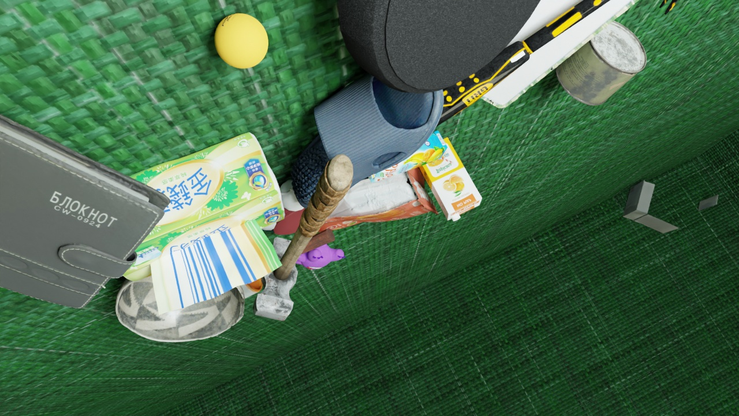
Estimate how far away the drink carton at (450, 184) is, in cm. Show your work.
Endpoints: (443, 139), (480, 204)
True size ~ 11.9 cm
Apparent size = sqrt((480 - 443)**2 + (204 - 139)**2) = 75 px
Focal length ~ 530 px
Distance = focal length * true size / apparent size = 530 * 11.9 / 75 = 84.1 cm
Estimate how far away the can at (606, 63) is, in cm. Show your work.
Endpoints: (569, 94), (637, 37)
True size ~ 12.2 cm
Apparent size = sqrt((637 - 569)**2 + (94 - 37)**2) = 89 px
Distance = focal length * true size / apparent size = 530 * 12.2 / 89 = 72.7 cm
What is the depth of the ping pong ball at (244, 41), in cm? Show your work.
Endpoints: (241, 13), (241, 69)
True size ~ 4.3 cm
Apparent size = 69 - 13 = 56 px
Distance = focal length * true size / apparent size = 530 * 4.3 / 56 = 40.7 cm
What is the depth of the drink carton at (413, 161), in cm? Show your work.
Endpoints: (371, 182), (440, 134)
True size ~ 12.5 cm
Apparent size = sqrt((440 - 371)**2 + (182 - 134)**2) = 84 px
Distance = focal length * true size / apparent size = 530 * 12.5 / 84 = 78.9 cm
